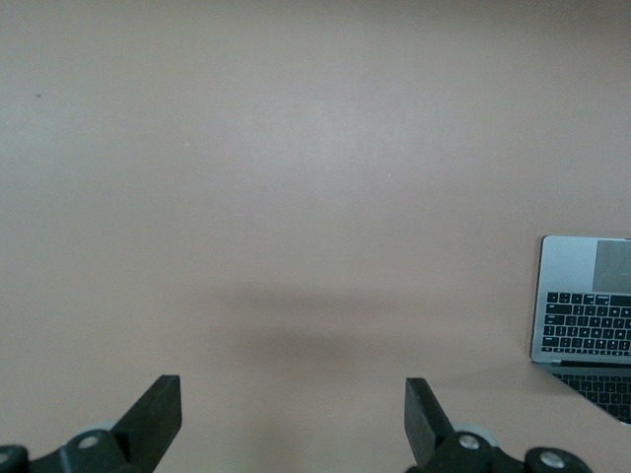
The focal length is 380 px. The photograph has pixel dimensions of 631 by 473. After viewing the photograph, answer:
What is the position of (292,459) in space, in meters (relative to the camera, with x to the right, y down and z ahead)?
(-0.046, 0.384, 0.664)

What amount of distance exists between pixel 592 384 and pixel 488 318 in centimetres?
16.1

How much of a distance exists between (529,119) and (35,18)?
31.63 inches

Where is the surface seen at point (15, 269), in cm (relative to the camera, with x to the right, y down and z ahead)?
(-52.3, 4.9, 65.2)

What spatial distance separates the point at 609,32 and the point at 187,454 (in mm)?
974

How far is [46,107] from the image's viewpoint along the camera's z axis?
62.3cm

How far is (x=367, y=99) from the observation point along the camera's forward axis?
1.970 ft

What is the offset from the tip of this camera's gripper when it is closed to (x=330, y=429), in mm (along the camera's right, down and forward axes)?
(31, 263, 492)

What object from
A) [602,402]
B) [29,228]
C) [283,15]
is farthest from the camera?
[29,228]

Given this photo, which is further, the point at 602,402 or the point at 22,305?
the point at 22,305

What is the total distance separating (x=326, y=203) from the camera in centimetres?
61.9

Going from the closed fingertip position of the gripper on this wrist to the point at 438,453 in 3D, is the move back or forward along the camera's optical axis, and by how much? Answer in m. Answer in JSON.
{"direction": "back", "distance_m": 0.061}

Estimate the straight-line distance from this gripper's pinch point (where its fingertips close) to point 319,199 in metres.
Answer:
0.473

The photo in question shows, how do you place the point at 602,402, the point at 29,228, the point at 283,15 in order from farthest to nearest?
the point at 29,228
the point at 283,15
the point at 602,402

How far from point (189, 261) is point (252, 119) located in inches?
10.06

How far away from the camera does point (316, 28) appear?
0.593m

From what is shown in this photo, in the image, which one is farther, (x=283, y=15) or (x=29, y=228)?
(x=29, y=228)

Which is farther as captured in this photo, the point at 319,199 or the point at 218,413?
the point at 218,413

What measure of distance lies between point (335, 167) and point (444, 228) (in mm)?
200

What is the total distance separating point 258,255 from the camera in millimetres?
632

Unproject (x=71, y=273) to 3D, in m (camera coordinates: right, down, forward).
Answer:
(-0.423, 0.056, 0.649)

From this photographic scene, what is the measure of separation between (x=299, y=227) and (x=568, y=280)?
44.2 cm

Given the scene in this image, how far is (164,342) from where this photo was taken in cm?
65.4

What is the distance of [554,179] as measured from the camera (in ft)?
1.972

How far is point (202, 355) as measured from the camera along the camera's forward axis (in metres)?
0.653

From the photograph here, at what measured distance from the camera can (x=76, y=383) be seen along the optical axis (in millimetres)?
668

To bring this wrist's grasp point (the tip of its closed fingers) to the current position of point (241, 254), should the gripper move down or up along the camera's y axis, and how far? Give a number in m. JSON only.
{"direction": "up", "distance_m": 0.039}
